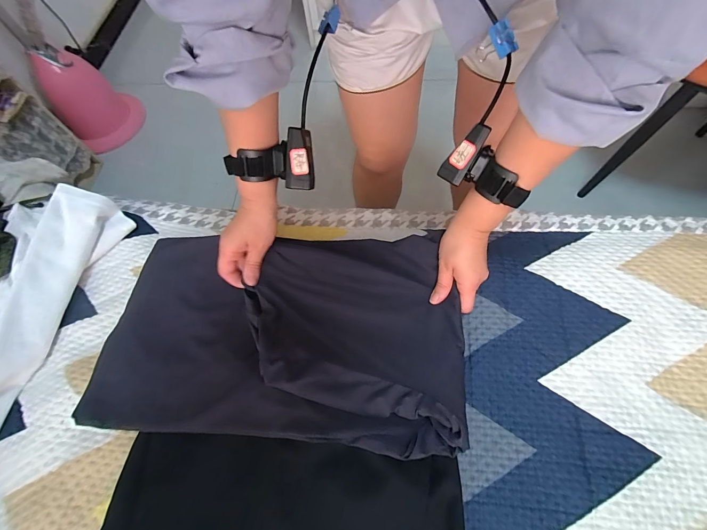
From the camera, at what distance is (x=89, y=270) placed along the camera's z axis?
482mm

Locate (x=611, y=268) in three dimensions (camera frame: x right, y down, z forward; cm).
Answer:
(33.7, 0.5, 43.3)

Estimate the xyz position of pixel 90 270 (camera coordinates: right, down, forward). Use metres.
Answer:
(-0.383, 0.007, 0.483)

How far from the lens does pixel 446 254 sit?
0.403 meters

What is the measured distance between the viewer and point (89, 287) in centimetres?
47.9

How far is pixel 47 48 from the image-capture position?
3.763 feet

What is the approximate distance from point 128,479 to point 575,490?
0.454 m

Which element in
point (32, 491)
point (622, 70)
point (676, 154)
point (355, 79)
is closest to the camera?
point (622, 70)

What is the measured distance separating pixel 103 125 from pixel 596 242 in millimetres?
1712

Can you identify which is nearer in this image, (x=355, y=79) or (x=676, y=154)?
(x=355, y=79)

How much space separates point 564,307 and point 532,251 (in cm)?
8.7

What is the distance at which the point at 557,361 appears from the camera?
39.2 centimetres

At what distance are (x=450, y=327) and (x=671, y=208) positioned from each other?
1.400m

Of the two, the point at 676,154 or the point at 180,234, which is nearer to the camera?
the point at 180,234

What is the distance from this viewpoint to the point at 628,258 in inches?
17.52

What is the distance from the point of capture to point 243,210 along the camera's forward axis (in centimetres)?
40.5

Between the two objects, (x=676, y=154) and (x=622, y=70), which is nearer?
(x=622, y=70)

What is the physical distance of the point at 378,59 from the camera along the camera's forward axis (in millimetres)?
468

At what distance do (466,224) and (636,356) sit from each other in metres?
0.252

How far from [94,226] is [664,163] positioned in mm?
1858

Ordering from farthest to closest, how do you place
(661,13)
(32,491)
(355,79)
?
(355,79) → (32,491) → (661,13)

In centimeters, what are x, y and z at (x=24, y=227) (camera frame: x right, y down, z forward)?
(-45.2, -5.1, 45.6)

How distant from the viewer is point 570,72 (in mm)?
270
